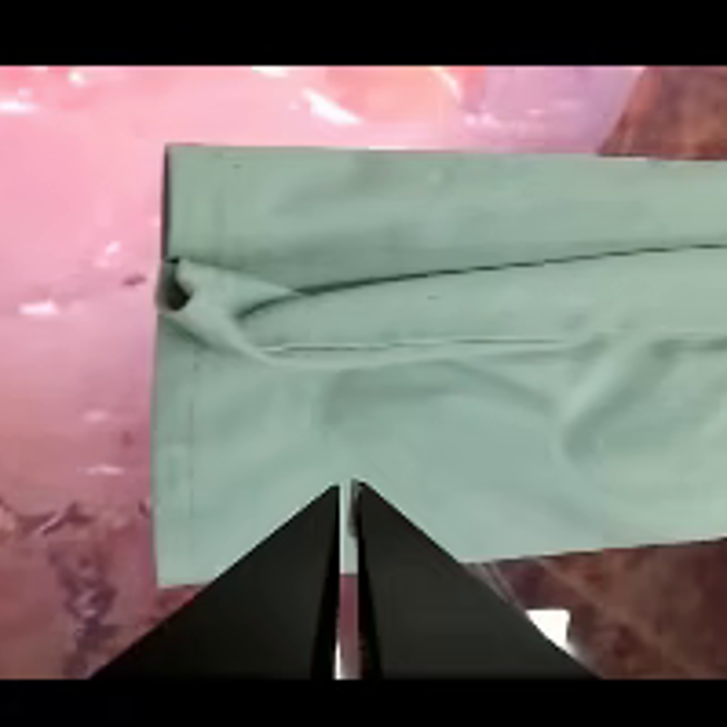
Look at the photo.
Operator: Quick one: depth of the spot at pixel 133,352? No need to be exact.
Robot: 30 cm
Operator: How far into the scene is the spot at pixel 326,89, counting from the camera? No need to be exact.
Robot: 28 cm
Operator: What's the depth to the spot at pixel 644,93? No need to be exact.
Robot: 31 cm
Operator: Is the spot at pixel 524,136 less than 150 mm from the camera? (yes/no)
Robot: no
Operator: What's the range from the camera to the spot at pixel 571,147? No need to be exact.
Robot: 31 cm
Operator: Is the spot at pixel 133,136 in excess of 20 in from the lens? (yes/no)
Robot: no
